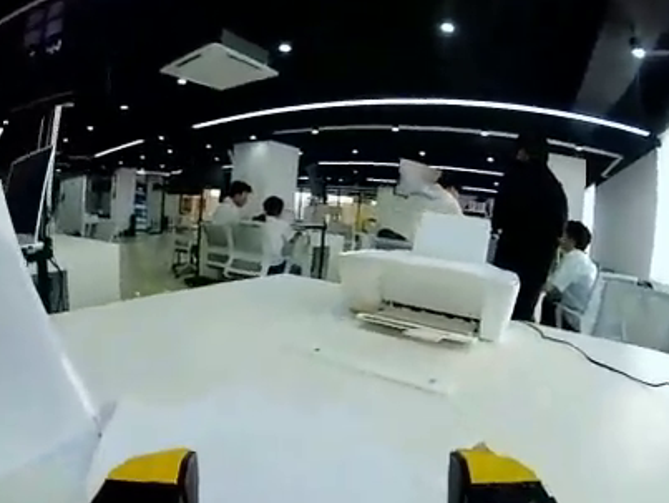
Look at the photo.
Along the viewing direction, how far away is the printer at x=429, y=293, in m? 0.77 meters
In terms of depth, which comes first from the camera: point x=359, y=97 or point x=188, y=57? point x=188, y=57
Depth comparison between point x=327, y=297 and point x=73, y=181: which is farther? point x=73, y=181
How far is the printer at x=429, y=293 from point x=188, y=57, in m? 3.23 meters
